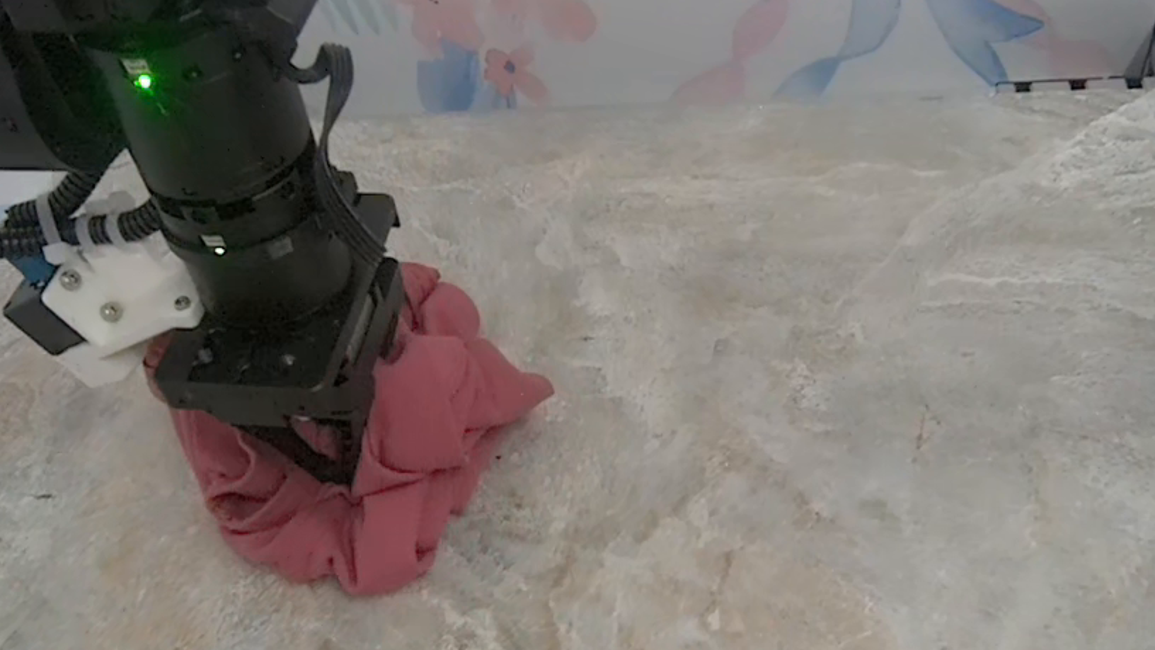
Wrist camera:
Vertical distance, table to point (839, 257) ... 0 centimetres
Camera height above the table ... 32 centimetres
